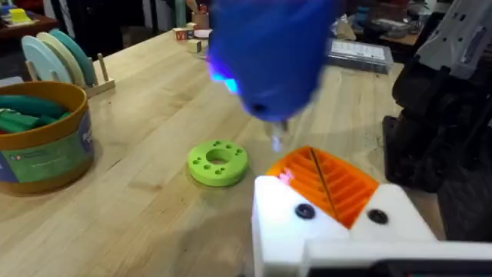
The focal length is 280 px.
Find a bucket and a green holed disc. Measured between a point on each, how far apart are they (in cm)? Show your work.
Bucket: at (47, 153), depth ≈ 32.7 cm
Green holed disc: at (217, 158), depth ≈ 42.7 cm
Gap in the image plane ≈ 19.0 cm
Depth gap = 42.7 - 32.7 = 10.0 cm
Total distance = √(gap in the image plane² + depth gap²) = √(19.0² + 10.0²) = 21.5 cm
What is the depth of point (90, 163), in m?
0.398
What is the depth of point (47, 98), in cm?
41.2
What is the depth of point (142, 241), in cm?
31.5
